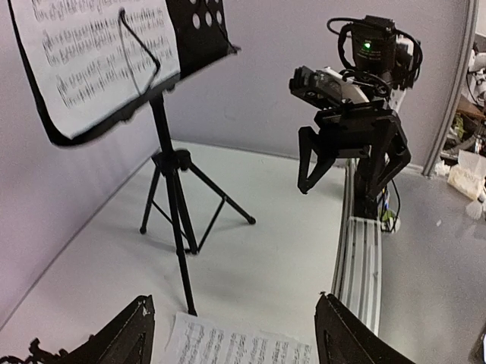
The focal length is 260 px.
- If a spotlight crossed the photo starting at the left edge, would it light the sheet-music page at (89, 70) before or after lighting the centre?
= before
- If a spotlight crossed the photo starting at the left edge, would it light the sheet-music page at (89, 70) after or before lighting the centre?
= before
